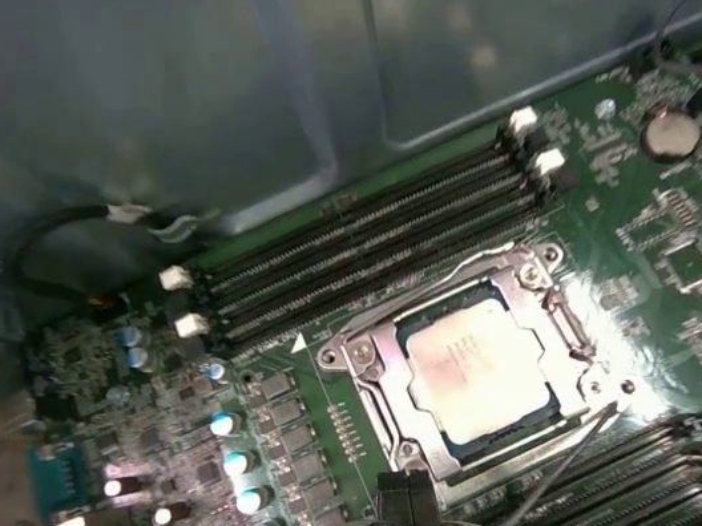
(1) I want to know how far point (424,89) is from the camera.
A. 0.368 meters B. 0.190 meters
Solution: B.
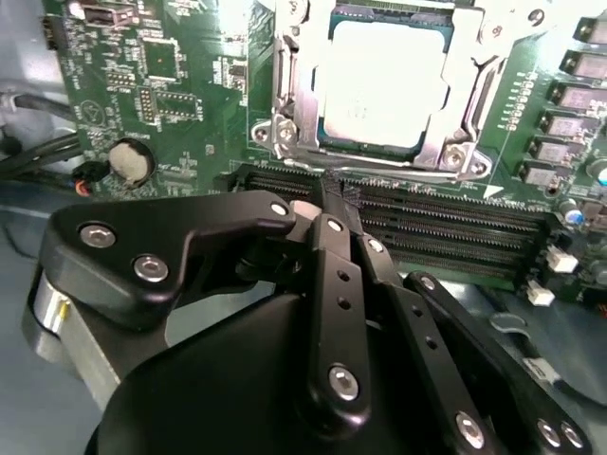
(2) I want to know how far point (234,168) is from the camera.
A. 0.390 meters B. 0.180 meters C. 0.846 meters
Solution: B.
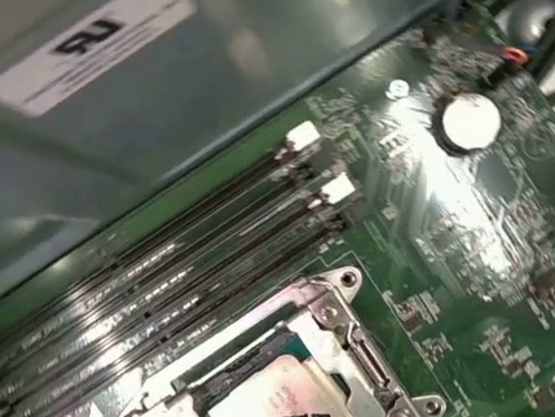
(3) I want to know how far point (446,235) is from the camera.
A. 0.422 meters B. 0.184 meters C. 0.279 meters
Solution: B.
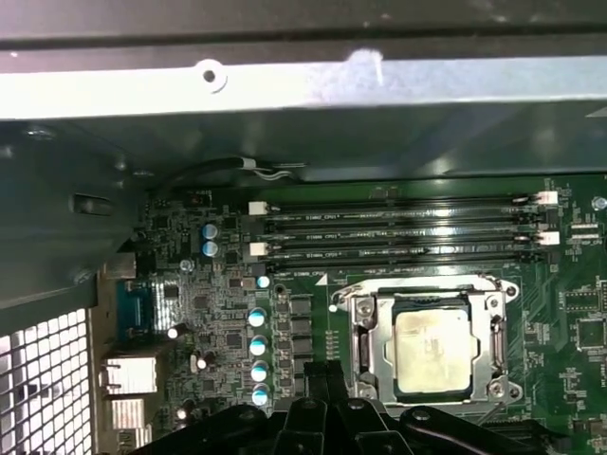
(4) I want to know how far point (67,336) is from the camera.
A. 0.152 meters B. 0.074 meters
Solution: A.
